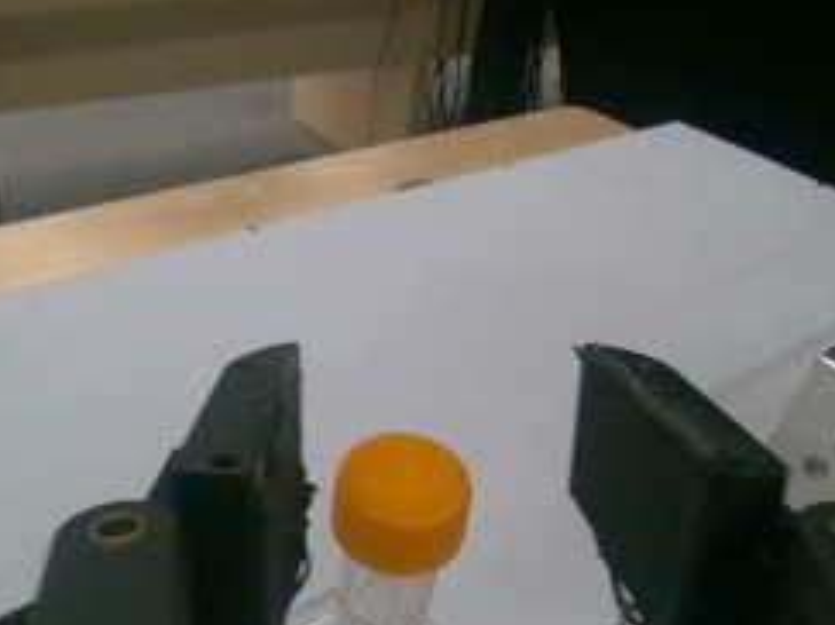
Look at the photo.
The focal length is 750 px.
Prompt: Would the orange cap located at (403, 489) go between two walls 10 millimeters apart? (yes/no)
Response: No

